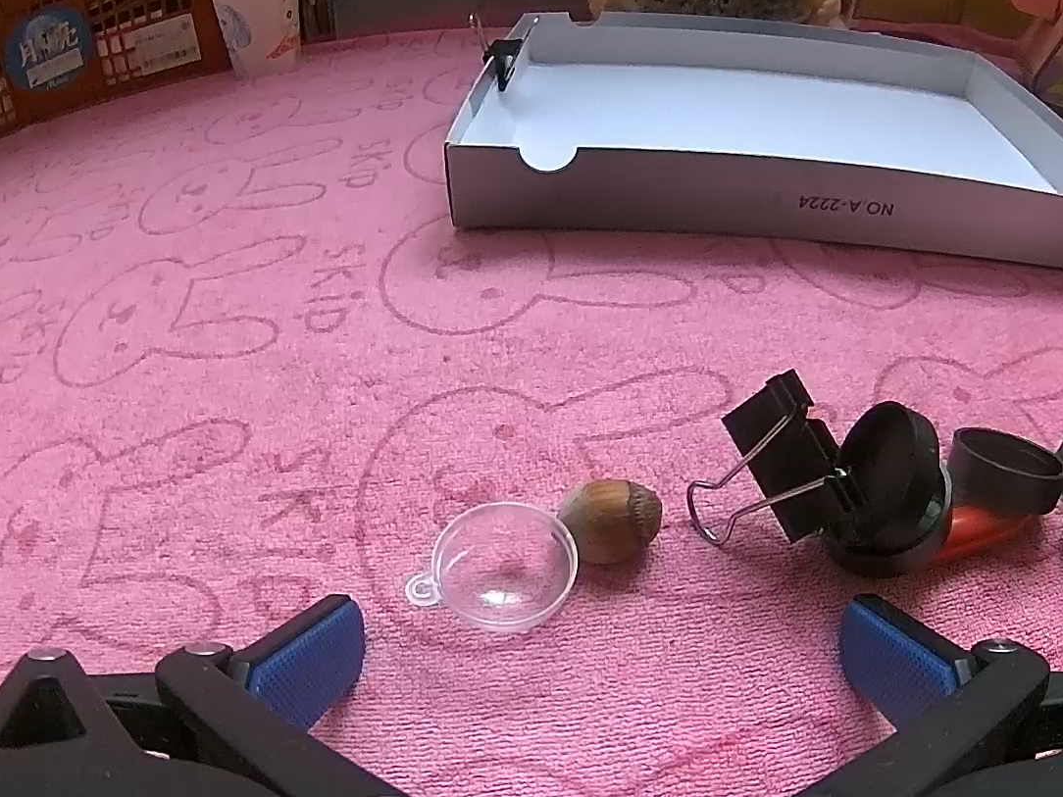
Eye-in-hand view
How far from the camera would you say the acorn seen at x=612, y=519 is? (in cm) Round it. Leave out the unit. 16
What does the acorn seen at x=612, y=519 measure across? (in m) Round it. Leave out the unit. 0.02
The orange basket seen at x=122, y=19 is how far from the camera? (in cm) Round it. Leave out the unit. 44
